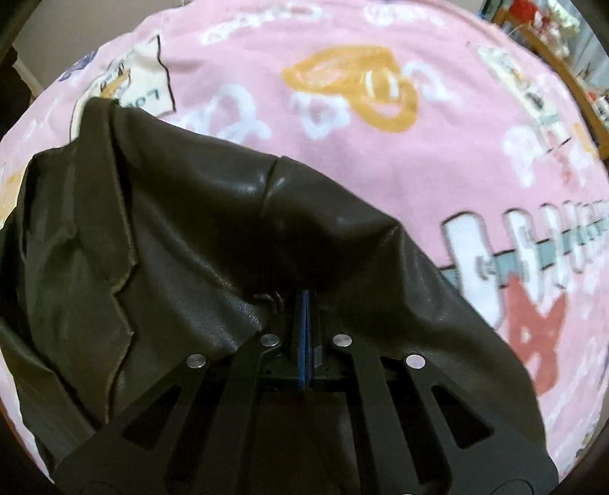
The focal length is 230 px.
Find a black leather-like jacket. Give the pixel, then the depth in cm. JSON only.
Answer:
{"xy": [171, 213], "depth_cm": 12.3}

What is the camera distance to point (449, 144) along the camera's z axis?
0.145 metres

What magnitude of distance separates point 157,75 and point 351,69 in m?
0.197

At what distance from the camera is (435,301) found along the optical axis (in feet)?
0.340

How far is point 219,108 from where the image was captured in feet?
0.495

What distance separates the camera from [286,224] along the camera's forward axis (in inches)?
4.27

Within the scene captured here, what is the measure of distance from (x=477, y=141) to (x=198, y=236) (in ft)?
0.739

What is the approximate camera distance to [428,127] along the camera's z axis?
14.8 centimetres

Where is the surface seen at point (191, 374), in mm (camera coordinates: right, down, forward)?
(-35, 43, 57)

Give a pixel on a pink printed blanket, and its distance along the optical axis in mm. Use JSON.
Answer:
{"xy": [342, 160], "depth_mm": 132}

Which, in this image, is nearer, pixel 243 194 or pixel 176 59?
pixel 243 194

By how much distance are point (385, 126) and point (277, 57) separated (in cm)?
12.2

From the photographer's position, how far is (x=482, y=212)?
0.130 m

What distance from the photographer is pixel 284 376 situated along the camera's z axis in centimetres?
6.4

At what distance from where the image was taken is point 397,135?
141 millimetres

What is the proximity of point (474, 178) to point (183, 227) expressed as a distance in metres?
0.202

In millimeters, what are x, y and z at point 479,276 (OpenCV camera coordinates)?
(110, 25, 115)

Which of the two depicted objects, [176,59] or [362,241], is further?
[176,59]

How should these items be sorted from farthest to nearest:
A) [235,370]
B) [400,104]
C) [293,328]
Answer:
[400,104]
[293,328]
[235,370]
